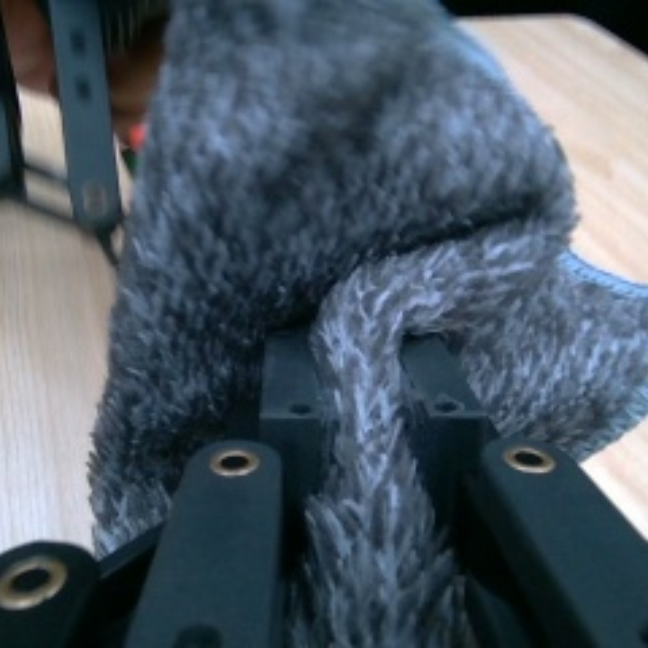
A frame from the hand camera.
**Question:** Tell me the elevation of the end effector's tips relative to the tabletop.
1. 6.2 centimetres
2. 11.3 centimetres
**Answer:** 2

